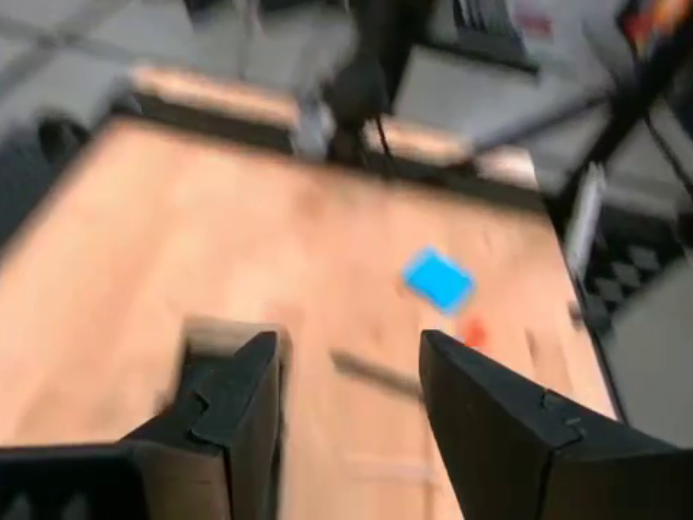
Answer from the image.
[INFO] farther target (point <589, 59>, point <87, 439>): point <589, 59>
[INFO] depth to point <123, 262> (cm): 52.8
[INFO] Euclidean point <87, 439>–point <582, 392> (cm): 53.3
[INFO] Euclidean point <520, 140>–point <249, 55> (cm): 241.3
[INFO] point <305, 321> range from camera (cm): 53.8
